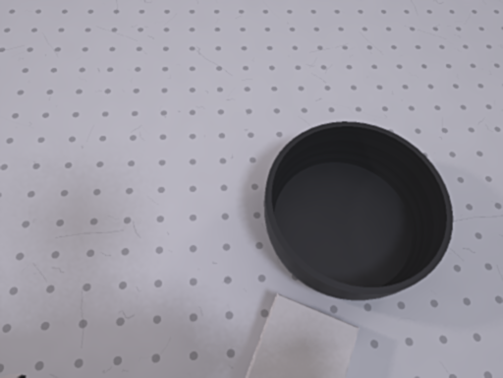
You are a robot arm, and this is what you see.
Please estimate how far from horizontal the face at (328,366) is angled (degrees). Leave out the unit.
0
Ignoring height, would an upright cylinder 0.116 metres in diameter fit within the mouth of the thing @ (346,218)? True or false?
false
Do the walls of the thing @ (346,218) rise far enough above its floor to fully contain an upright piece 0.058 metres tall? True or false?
false
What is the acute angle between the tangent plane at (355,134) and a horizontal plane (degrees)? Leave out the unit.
88
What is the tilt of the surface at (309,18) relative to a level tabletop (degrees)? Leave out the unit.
0
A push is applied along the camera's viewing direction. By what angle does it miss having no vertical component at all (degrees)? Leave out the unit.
64
